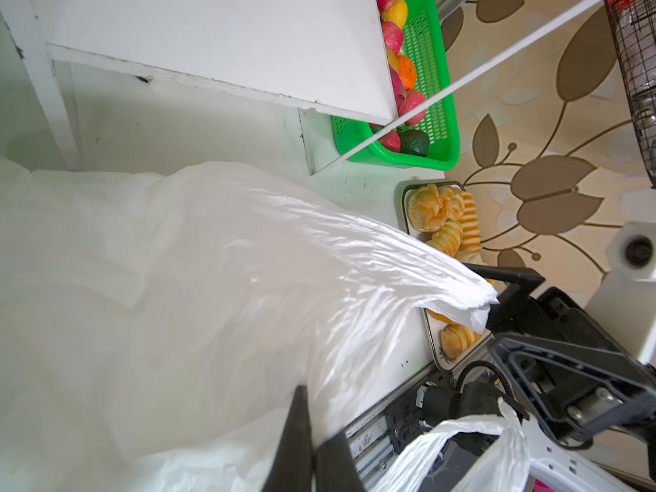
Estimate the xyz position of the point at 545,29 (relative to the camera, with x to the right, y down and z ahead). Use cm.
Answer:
(15.0, -14.0, 19.7)

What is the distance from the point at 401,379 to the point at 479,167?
50.3cm

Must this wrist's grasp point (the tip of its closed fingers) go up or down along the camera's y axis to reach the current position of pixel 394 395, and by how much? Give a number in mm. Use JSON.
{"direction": "down", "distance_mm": 185}

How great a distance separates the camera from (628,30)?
1.298ft

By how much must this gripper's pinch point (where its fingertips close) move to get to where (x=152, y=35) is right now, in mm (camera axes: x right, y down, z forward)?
(-99, -168, 65)

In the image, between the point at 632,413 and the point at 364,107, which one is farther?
the point at 364,107

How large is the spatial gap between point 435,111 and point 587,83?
27.0 centimetres

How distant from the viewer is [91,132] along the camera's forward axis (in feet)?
0.859

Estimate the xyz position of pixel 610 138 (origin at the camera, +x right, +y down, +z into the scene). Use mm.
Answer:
(504, -180, 517)

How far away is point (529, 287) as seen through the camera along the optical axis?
0.253m

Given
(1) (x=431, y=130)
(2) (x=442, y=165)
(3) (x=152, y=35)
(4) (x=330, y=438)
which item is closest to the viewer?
(4) (x=330, y=438)

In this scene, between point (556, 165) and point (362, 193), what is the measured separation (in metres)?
0.414

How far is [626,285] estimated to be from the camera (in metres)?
0.208

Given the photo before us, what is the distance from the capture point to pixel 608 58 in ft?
1.660

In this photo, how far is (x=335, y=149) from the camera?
46.4 cm

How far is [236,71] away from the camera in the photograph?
190 millimetres

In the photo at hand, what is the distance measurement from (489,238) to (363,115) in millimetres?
560

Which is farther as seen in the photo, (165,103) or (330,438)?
(165,103)

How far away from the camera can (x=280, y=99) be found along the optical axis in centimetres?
21.5

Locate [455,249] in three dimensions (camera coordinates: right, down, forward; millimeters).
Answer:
(256, 7, 567)

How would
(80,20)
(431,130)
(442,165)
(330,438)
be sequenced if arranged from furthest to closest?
(431,130), (442,165), (80,20), (330,438)

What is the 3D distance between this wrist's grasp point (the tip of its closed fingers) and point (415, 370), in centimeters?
47.9

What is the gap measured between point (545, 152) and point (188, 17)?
2.233 feet

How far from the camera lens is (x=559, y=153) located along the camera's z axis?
57.2 cm

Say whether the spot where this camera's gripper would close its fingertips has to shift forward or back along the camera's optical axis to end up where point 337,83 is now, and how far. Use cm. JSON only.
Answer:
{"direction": "forward", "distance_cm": 15.7}

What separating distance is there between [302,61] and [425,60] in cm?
43.5

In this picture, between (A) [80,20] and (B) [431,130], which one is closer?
(A) [80,20]
